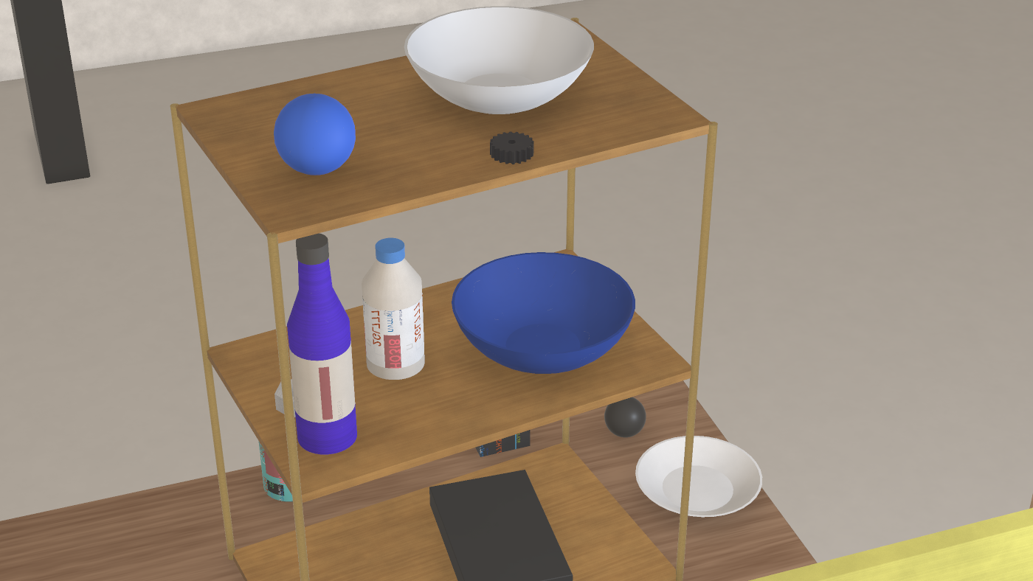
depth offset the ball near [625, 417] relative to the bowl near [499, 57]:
0.42 m.
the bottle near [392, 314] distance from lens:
1.69 m.
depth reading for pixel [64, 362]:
3.81 m.
